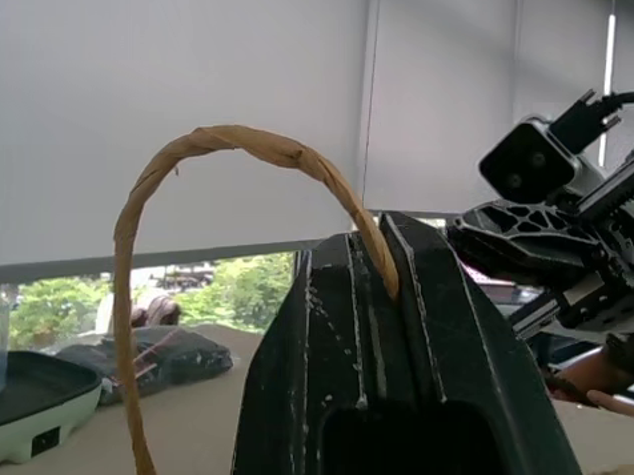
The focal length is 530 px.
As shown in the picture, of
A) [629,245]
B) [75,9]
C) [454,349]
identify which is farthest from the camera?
[75,9]

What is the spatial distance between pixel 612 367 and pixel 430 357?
1084mm

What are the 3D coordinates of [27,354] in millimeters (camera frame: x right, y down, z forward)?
(-323, 131, 595)

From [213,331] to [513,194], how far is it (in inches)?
26.82

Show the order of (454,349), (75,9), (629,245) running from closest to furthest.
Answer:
1. (454,349)
2. (629,245)
3. (75,9)

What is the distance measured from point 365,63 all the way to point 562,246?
101.3 cm

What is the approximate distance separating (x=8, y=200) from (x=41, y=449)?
355 mm

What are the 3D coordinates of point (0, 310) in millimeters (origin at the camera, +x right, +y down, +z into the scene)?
(-324, 75, 545)

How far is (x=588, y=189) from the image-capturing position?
23.7 centimetres

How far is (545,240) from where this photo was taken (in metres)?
0.206

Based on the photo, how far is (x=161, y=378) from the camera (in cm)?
65.2

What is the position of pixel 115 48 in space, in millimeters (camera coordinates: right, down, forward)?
(-304, -286, 782)

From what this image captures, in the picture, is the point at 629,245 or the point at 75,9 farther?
the point at 75,9

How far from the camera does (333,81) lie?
3.570 feet

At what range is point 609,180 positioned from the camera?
233 millimetres

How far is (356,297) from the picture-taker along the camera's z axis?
69 mm

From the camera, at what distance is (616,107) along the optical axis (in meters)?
0.241

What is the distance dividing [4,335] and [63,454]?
0.151 m

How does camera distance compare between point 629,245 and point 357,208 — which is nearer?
point 357,208

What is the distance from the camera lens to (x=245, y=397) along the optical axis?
0.063 meters

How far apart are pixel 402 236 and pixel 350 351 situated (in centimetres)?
2.4

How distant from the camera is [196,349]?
2.258 ft

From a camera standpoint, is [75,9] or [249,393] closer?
[249,393]
